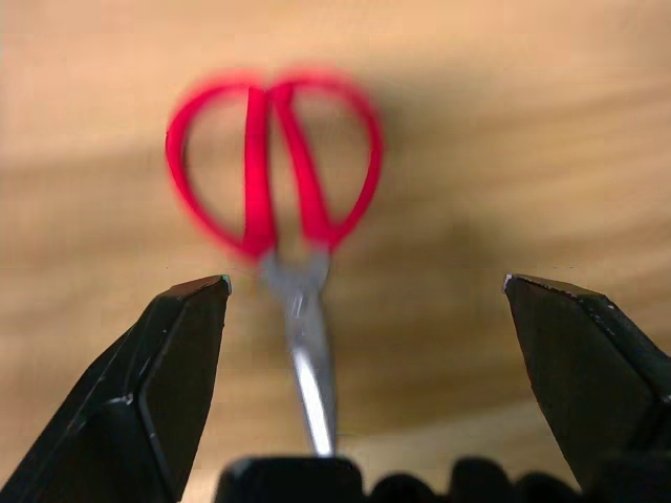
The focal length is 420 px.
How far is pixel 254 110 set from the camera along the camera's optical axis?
0.163m

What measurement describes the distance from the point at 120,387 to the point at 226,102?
134 millimetres

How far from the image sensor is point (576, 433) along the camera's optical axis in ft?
0.245

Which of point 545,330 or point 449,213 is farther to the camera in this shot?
point 449,213

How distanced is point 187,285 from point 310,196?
0.074 metres

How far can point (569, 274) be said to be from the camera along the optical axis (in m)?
0.147

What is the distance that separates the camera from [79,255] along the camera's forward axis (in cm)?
14.7

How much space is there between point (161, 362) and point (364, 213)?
0.103 m

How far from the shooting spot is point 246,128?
0.162 metres

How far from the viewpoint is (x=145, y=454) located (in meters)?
0.063

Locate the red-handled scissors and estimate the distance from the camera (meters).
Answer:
[279, 209], 0.156 meters

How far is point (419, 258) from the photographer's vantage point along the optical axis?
14.8 cm

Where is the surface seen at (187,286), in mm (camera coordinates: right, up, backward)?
(-33, -8, -92)

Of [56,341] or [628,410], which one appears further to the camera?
[56,341]

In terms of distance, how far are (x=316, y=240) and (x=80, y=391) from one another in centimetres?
9.9

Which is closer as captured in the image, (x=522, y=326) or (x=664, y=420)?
(x=664, y=420)

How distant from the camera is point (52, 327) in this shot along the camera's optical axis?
13.9cm

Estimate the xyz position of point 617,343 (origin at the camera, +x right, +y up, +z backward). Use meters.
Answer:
(0.046, -0.015, -0.067)
